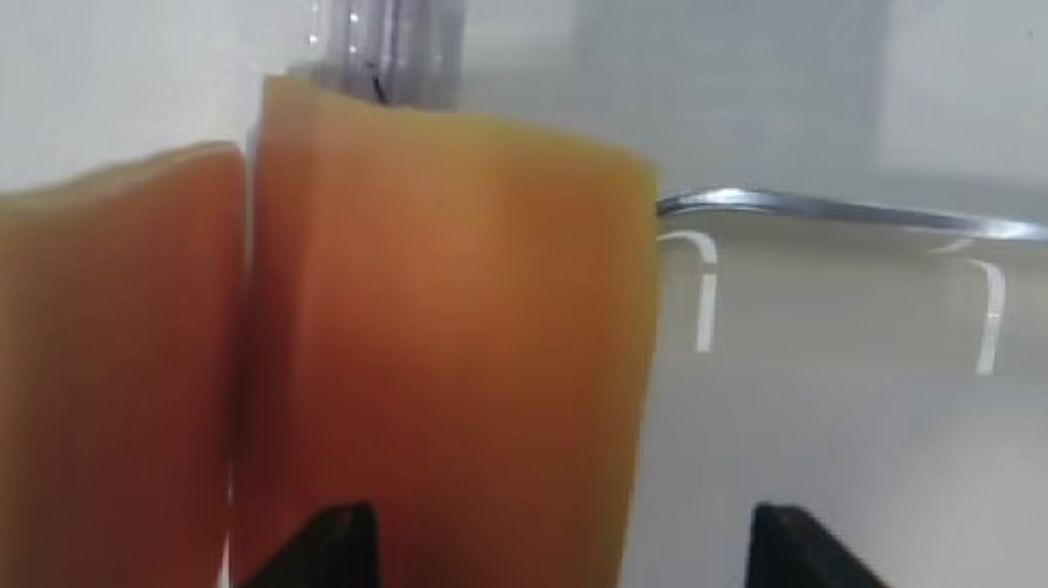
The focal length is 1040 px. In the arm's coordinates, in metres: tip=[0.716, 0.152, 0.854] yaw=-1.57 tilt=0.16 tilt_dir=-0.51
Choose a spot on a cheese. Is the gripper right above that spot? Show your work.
Cheese: pixel (437, 460)
Where the gripper would land: (565, 546)
Gap right in the image ≈ -0.014 m
Gap up in the image ≈ 0.013 m
Image right, in the arm's axes = (cos(yaw), sin(yaw)) = (cos(-1.57), sin(-1.57)) = (0.001, -1.000)
Image up, in the arm's axes = (-sin(yaw), cos(yaw)) = (1.000, 0.001)
Move = gap right * image right + gap up * image up = -0.014 * (0.001, -1.000) + 0.013 * (1.000, 0.001) = (0.013, 0.014) m
Goal = tip + move = (0.716, 0.152) + (0.013, 0.014) = (0.729, 0.166) m
Length of the move = sqrt(0.013^2 + 0.014^2) = 0.019 m
Lined up (within 0.02 m)? 0.019 < 0.02, so yes
